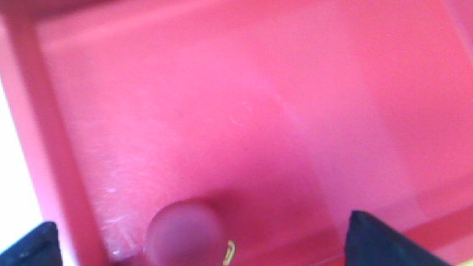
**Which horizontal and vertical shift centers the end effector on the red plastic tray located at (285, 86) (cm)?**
To face the red plastic tray head-on, the hand should translate 5.5 cm right and 0.2 cm up.

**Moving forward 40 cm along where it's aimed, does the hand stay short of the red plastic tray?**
No

